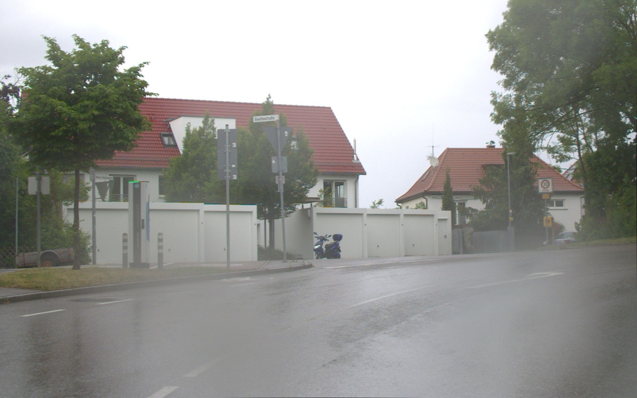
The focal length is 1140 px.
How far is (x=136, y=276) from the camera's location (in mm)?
20848

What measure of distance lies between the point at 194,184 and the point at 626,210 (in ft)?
77.3

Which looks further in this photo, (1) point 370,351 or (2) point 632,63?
(2) point 632,63

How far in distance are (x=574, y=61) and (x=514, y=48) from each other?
11.0 ft

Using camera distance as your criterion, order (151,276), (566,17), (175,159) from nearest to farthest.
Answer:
(151,276), (566,17), (175,159)

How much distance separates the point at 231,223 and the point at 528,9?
16205 millimetres

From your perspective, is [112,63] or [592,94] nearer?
[112,63]

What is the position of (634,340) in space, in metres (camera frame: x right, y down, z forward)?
(3.23, 1.46, 11.55)

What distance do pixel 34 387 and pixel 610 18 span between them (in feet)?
114

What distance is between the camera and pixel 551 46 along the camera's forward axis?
43.6 m

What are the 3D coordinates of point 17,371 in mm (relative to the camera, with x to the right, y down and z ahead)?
(-2524, 1481, 9596)

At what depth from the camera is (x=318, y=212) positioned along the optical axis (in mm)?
57338

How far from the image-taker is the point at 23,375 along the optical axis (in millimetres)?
9585

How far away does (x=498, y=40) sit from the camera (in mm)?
47673

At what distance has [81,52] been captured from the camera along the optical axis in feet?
73.0

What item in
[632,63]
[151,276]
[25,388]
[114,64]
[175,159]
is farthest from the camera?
[175,159]

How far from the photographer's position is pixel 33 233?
4232 centimetres

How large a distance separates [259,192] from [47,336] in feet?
131

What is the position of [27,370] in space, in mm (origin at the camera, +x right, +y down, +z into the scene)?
(-2455, 1480, 9648)

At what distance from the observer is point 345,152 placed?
2837 inches

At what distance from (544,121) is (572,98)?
7.79m

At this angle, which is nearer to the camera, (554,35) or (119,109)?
(119,109)

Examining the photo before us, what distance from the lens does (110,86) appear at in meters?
21.3
